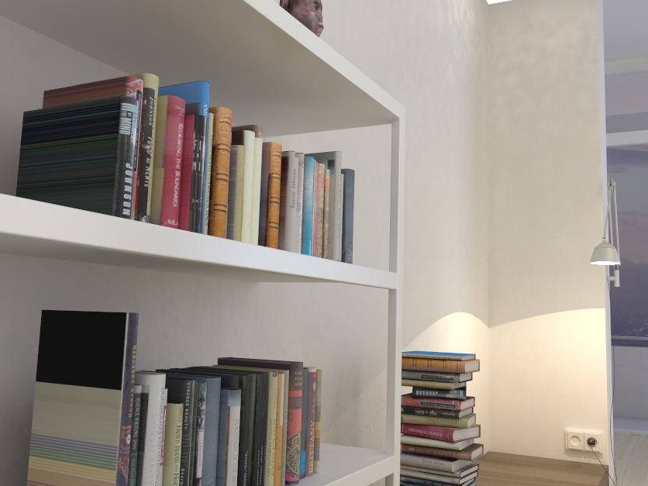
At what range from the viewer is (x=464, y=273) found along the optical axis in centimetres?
405

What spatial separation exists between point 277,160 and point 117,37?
404mm

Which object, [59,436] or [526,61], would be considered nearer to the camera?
[59,436]

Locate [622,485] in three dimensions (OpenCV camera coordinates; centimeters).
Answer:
(186, 151, 433)

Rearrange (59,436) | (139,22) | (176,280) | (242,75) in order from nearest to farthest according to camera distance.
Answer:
(59,436)
(139,22)
(242,75)
(176,280)

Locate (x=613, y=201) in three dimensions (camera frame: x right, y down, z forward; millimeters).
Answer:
(4887, -709, 11636)

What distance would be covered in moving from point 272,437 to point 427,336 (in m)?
2.16

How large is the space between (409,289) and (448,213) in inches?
29.5

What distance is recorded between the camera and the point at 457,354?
2.47m

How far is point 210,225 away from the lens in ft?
3.93

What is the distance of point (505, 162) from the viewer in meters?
4.60

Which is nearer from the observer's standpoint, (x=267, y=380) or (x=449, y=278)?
(x=267, y=380)

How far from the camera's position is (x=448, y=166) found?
12.5ft

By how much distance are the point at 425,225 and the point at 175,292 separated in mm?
1955

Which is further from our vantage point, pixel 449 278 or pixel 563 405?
pixel 563 405

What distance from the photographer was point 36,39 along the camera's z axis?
135 centimetres

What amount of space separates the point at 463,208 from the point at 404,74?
3.66ft

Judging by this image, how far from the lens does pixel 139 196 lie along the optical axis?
3.42ft

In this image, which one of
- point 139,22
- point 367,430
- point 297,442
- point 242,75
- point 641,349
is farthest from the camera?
point 641,349

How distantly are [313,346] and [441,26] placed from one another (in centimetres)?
220

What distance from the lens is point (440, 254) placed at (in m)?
3.65

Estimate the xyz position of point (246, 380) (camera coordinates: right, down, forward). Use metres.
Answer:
(-0.14, 0.25, 1.27)

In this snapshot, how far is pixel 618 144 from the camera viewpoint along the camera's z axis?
22.0 feet
